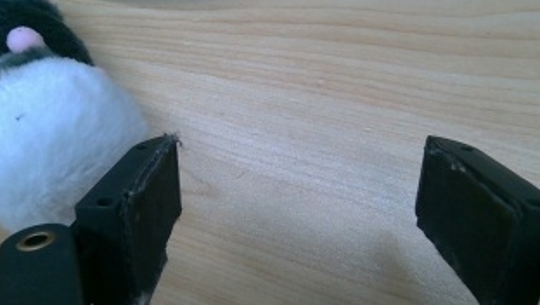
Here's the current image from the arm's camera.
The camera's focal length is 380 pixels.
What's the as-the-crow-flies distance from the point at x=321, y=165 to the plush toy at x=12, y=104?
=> ~9 centimetres
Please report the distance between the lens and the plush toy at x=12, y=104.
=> ~9 centimetres
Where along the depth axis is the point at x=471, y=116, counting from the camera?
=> ~14 centimetres
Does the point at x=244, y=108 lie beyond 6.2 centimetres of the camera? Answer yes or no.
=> yes
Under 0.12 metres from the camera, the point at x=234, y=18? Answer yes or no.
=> no
